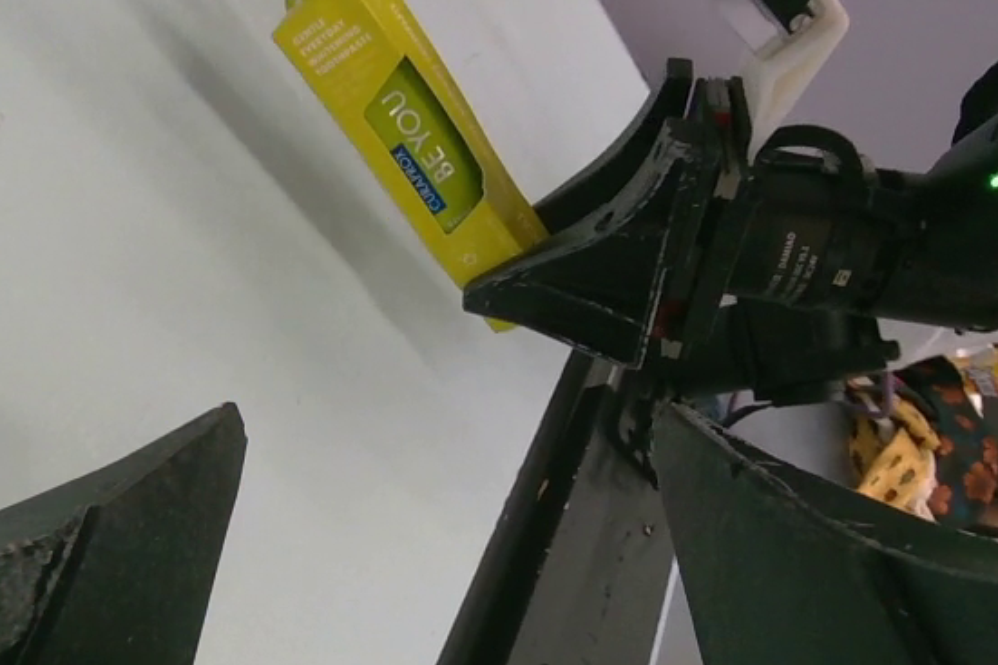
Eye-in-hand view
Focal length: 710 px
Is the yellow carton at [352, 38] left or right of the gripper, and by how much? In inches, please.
1.4 to the left
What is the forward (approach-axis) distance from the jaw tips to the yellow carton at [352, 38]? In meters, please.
0.170
